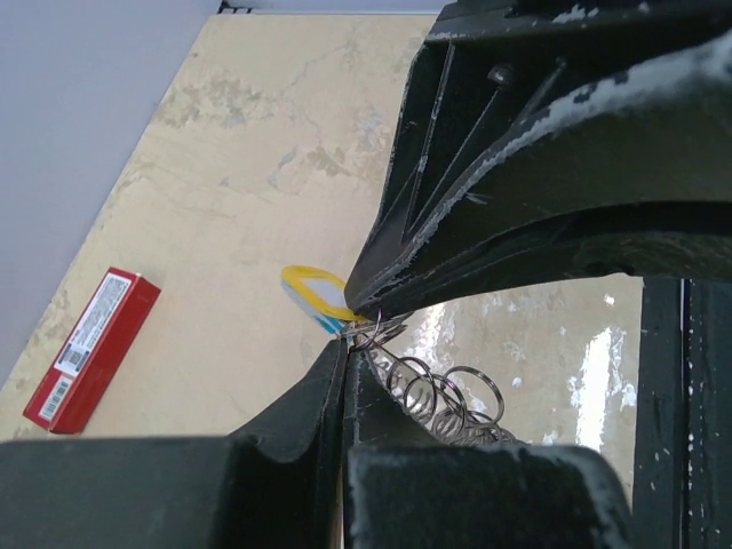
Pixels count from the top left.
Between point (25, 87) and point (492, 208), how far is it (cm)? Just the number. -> 65.1
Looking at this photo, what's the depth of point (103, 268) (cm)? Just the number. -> 59.2
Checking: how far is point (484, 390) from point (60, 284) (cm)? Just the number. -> 56.4
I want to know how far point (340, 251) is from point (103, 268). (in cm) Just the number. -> 32.7
